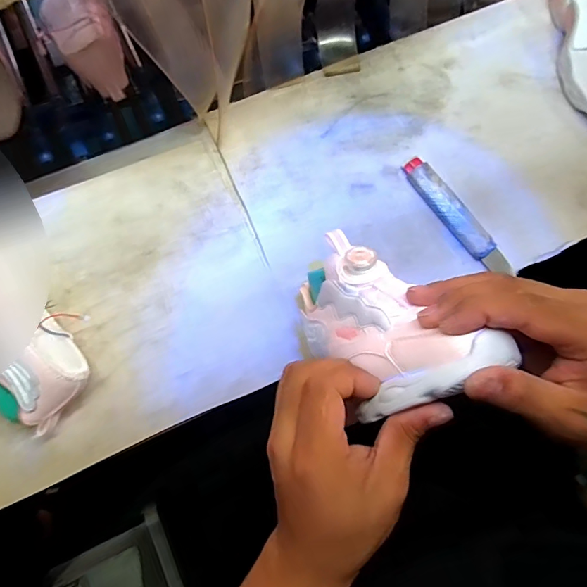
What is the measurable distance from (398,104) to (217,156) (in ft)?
0.69

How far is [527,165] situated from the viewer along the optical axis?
49.9cm

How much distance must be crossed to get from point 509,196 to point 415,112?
13.6cm

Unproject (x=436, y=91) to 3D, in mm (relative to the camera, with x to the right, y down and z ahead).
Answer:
(159, -227, 506)

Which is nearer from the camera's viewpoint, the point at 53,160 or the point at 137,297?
the point at 137,297

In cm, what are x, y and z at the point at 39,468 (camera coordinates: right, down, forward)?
(-23.4, 16.0, 41.9)

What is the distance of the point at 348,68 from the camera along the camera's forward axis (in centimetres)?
50.8

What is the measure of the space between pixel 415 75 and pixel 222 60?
22.6 cm

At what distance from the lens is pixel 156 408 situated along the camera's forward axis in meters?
0.43

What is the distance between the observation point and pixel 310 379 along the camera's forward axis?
0.28m

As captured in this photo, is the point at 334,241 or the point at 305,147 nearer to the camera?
the point at 334,241

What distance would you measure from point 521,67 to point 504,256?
0.23m

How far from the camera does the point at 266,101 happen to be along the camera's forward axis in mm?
482

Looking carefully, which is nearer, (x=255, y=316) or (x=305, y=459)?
(x=305, y=459)

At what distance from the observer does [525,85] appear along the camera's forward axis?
51.4 cm

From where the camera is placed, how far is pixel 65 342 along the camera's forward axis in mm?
410

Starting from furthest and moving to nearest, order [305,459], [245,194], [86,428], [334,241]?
1. [245,194]
2. [86,428]
3. [334,241]
4. [305,459]

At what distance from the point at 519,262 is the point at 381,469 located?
0.30 m

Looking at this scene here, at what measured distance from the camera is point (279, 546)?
11.76 inches

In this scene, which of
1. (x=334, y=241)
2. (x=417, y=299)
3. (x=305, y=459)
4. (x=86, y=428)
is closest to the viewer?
(x=305, y=459)

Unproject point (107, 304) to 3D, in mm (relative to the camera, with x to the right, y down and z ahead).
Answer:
(-186, 10, 448)

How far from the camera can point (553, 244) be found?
0.48 meters

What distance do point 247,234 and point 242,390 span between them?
0.513 ft
